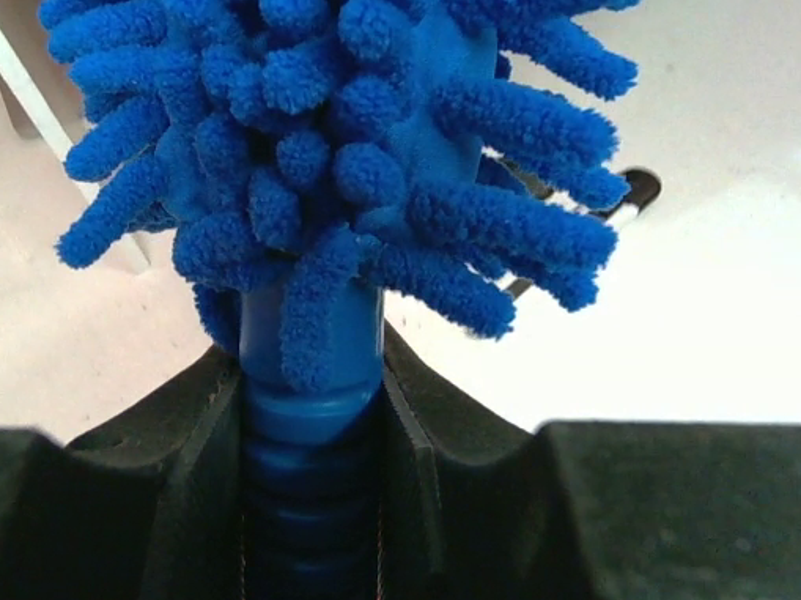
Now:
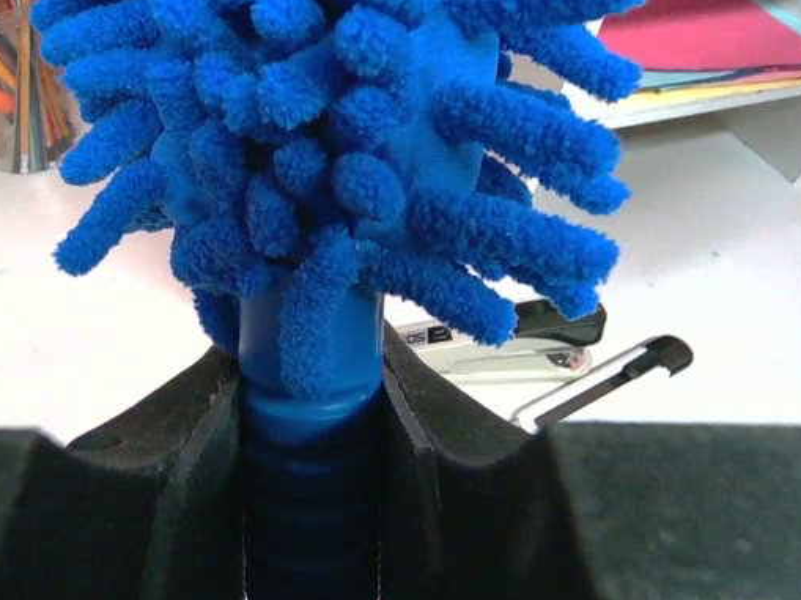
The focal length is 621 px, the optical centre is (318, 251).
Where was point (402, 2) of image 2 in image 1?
moved
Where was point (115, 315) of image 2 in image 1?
[40, 298]
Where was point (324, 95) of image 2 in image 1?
moved
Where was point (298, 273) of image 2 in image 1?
moved
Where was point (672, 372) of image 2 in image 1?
[641, 211]
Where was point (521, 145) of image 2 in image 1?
moved
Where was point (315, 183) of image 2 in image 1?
moved
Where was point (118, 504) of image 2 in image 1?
on the gripper
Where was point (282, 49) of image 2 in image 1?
moved
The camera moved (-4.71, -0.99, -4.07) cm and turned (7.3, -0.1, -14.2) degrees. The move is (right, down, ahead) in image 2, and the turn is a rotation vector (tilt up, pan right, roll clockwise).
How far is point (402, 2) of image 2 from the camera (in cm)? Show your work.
In image 1: it moved, so can't triangulate
Depth by eye ≈ 7.3 cm
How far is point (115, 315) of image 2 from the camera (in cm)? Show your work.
In image 1: (40, 298)
Lens distortion: small
Corrected for the turn = (40, 298) rotated by (-7.3, 0.1, 14.2) degrees = (25, 307)
Parallax in x = 25 - 115 = -90 px
Pixels from centre = 25 - 318 = -293 px
Depth = (focal length · move right - pixels from centre · move ahead) / parallax = (621 · (-4.71) - (-293) · (-4.07)) / (-90) = (-2924.91 - 1192.51) / (-90) = -4117.42 / (-90) = 45.7 cm
